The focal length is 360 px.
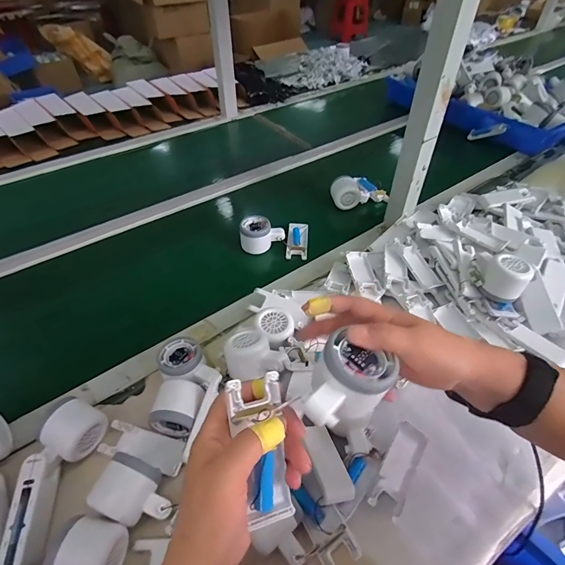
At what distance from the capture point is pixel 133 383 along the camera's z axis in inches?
19.58

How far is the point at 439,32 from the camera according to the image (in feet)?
1.582

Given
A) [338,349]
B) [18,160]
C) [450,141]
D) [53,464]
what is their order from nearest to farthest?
[338,349], [53,464], [18,160], [450,141]

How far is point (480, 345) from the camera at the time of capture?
30.7cm

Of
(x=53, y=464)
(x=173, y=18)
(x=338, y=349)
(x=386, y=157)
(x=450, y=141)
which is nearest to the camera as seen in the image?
(x=338, y=349)

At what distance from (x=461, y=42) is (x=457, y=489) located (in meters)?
0.565

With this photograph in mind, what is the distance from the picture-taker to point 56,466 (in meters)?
0.399

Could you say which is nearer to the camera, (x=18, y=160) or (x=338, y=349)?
(x=338, y=349)

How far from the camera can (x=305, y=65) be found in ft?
4.303

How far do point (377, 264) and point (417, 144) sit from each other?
208 mm

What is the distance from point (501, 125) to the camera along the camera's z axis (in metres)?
0.918

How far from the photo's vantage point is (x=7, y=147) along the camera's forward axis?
2.876 ft

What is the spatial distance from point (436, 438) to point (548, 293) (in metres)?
0.294

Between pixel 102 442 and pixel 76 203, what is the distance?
663 millimetres

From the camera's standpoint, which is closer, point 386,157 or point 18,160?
point 386,157

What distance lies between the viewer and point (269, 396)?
0.885 feet

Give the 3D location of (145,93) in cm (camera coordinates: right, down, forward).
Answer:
(-39.5, -54.2, 103.1)

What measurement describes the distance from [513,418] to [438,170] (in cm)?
96.4

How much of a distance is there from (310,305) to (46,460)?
33.7cm

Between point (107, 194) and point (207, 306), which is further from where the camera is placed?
point (107, 194)

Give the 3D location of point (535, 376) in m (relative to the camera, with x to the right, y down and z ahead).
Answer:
(0.211, 0.079, 0.299)

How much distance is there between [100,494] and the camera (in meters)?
0.365

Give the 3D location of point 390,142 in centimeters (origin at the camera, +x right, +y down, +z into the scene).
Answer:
(22.5, -29.2, 74.7)
